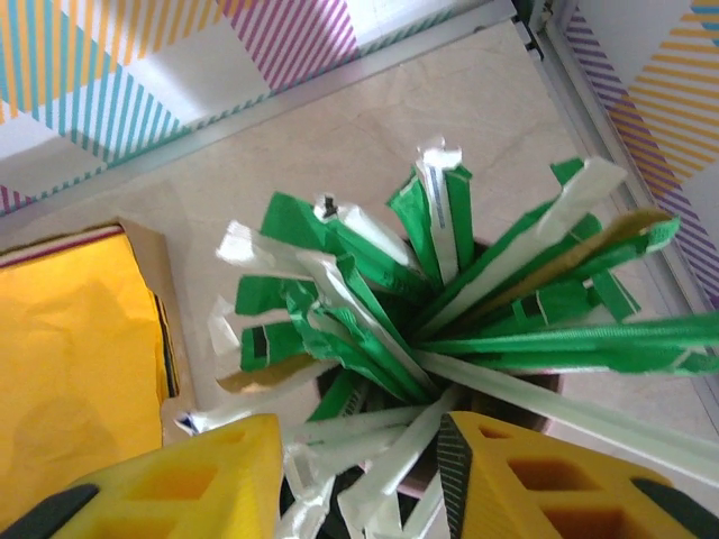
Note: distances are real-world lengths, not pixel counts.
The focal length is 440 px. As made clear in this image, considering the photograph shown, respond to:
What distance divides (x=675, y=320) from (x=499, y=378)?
3.89 inches

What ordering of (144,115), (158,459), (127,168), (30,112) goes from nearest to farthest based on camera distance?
(158,459) → (30,112) → (144,115) → (127,168)

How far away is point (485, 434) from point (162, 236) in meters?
0.365

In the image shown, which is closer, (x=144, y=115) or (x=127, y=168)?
(x=144, y=115)

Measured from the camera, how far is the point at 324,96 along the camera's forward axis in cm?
39.1

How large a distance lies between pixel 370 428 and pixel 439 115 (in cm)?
28.1

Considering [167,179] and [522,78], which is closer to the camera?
[522,78]

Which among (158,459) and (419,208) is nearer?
(158,459)

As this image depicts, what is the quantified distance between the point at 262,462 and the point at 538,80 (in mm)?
371

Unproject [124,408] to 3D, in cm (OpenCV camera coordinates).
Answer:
(-17.2, 10.3, 32.7)

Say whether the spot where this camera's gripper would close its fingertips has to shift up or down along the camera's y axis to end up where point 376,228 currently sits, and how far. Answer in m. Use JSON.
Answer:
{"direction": "up", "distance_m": 0.051}

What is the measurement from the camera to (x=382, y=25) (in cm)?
37.9

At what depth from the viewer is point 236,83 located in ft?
1.262

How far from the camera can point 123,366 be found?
336 millimetres

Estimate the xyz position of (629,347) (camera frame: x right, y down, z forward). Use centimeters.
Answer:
(6.6, 1.8, 10.5)

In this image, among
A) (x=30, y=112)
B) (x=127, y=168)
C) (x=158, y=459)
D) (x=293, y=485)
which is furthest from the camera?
(x=127, y=168)

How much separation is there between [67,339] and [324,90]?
0.300 meters

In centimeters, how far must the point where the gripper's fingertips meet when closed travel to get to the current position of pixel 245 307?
6.4

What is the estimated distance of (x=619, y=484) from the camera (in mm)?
61

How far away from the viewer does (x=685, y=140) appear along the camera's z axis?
0.313 metres

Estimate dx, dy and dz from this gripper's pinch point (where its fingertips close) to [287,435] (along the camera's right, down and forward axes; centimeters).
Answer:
(-2.3, 1.7, 4.6)

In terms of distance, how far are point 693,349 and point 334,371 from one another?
0.125 meters

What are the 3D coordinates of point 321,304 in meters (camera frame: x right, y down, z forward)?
(-0.010, 0.010, 0.131)

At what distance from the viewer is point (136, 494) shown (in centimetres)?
6.3

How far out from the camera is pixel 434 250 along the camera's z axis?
18.1 cm

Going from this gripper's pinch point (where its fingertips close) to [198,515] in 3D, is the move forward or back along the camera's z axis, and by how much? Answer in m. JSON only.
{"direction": "back", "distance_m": 0.037}

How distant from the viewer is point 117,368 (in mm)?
336
